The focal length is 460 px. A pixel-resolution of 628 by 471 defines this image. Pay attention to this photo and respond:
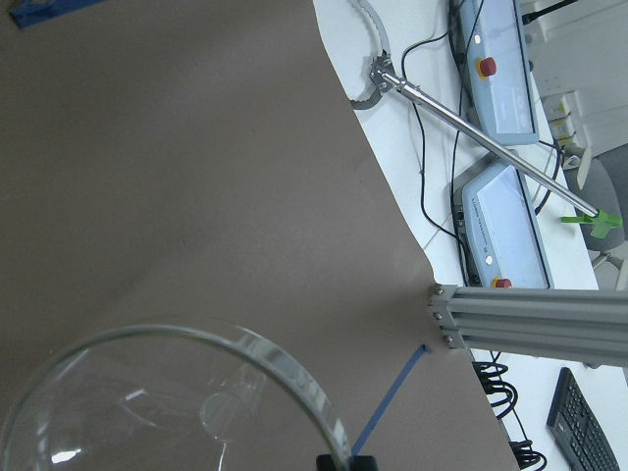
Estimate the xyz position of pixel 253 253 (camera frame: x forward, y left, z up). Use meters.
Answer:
(0.337, 0.045, -0.012)

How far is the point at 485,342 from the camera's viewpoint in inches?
17.71

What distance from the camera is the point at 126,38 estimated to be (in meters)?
0.286

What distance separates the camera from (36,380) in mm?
236

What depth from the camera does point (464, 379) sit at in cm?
50.6

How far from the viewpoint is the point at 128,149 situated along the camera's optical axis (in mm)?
282

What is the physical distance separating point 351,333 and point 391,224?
11.4 cm

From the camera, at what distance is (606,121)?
1.988 meters

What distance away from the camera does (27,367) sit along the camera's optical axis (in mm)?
239

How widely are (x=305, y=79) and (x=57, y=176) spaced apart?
21.1cm

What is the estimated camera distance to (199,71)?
319mm

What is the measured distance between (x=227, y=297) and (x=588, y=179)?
1.575 meters

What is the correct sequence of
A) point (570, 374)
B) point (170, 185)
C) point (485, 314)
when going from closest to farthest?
point (170, 185), point (485, 314), point (570, 374)

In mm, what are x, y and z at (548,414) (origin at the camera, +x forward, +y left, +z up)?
(872, -449, -340)

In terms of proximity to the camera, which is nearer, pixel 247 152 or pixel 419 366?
pixel 247 152

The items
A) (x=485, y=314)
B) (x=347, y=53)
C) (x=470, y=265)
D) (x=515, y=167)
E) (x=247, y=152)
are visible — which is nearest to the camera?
(x=247, y=152)

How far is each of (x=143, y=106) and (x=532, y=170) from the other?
26.96 inches

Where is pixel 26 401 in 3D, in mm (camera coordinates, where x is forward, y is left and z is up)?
(228, 145, -83)

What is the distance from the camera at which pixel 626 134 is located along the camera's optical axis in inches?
77.11

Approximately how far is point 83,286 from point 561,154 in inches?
40.63

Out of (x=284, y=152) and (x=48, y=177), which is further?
(x=284, y=152)

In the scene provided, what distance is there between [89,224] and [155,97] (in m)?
0.093

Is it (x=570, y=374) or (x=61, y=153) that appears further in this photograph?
(x=570, y=374)
